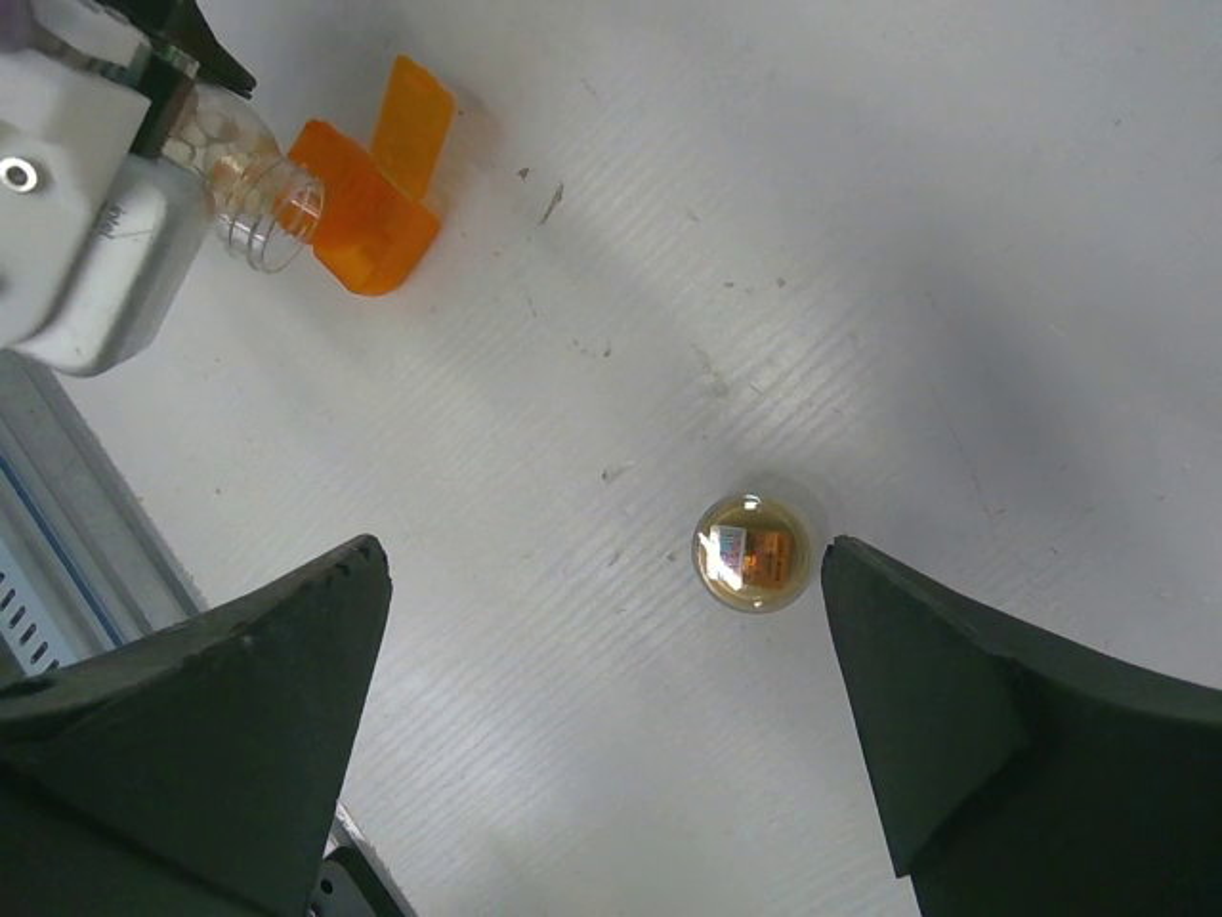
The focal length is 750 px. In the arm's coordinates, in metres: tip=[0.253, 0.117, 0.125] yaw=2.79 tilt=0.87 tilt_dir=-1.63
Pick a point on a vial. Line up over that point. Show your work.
Vial: at (753, 543)
Where the gripper would land: (713, 497)
Gap right in the image ≈ 0.015 m
Gap up in the image ≈ -0.013 m
Image right, in the arm's axes = (cos(yaw), sin(yaw)) = (cos(2.79), sin(2.79)) = (-0.939, 0.344)
Image up, in the arm's axes = (-sin(yaw), cos(yaw)) = (-0.344, -0.939)
Move = gap right × image right + gap up × image up = 0.015 × (-0.939, 0.344) + (-0.013) × (-0.344, -0.939) = (-0.010, 0.017) m
New position = tip + move = (0.253, 0.117) + (-0.010, 0.017) = (0.243, 0.134) m
Length of the move = √((-0.010)² + 0.017²) = 0.01972 m
Lined up to begin with (within 0.02 m)? 0.01972 < 0.02, so yes
